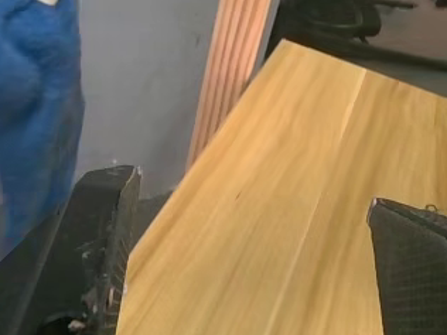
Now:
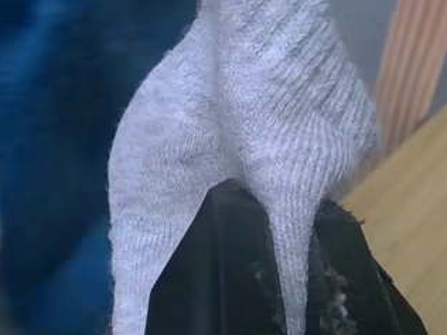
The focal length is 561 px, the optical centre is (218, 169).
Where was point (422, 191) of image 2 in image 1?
[252, 145]
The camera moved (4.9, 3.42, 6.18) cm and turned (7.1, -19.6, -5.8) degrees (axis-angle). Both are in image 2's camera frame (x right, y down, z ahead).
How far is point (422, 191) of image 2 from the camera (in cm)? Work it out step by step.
In image 1: (252, 145)
Lens distortion: small
Corrected for the turn = (252, 145) rotated by (-7.1, 19.6, 5.8) degrees = (456, 230)
Parallax in y = 230 - 191 = 39 px
Pixels from centre = 230 - 169 = 61 px
Depth = (focal length * move down - pixels from centre * move ahead) / parallax = (561 * 3.42 - 61 * 6.18) / 39 = (1918.62 - 376.98) / 39 = 1541.64 / 39 = 39.5 cm
